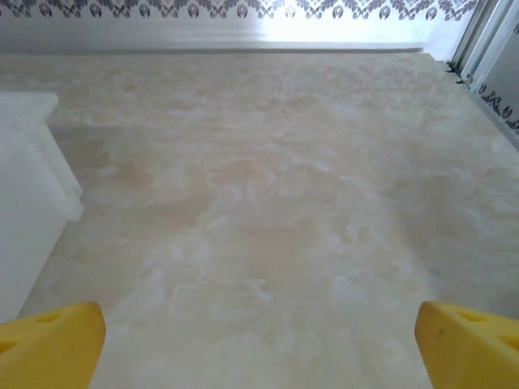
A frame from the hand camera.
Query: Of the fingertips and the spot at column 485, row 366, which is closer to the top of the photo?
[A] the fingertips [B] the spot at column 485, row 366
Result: A
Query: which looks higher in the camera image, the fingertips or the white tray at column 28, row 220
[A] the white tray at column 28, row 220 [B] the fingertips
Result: A
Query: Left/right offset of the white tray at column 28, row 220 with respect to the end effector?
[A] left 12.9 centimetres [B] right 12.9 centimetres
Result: A
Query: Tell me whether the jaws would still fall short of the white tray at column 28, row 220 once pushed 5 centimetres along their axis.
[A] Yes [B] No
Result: A
